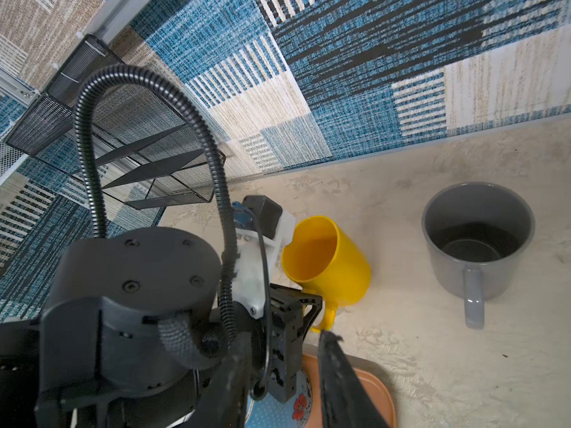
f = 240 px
Query: Which of these is closer to the viewer: the surface at x=341, y=42 or the orange tray @ x=378, y=389?
Result: The orange tray @ x=378, y=389.
Query: Estimate how far the orange tray @ x=378, y=389 lies from the grey mug @ x=476, y=241 in the physical scene. (Unit: cm)
Result: 20.3 cm.
Query: Measure the straight-line distance from the surface at x=340, y=386 to the surface at x=322, y=24. (Unit: cm)
Result: 39.8 cm.
